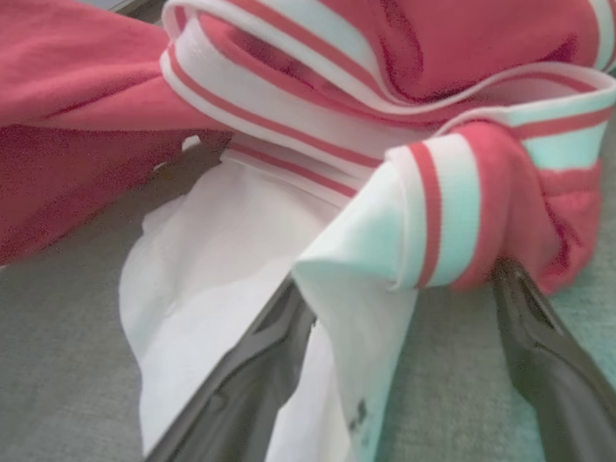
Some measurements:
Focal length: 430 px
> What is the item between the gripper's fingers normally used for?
It looks like clothing, which is normally worn on the body.
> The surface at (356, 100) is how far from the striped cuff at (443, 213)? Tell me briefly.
roughly 5.2 centimeters
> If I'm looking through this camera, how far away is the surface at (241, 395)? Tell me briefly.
Around 7.5 centimeters.
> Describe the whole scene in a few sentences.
Pinkish-red fabric with white and red striped ribbed bands is bunched up across the top of the view, with a white piece of material spreading out below it. Two dark gripper fingers reach in from the bottom, on either side of a folded part of the fabric. Everything rests on a grey, textured surface.
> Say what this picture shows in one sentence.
A crumpled pinkish-red and white piece of fabric with striped bands lies on a grey surface near two dark gripper fingers.
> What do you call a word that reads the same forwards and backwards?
A palindrome
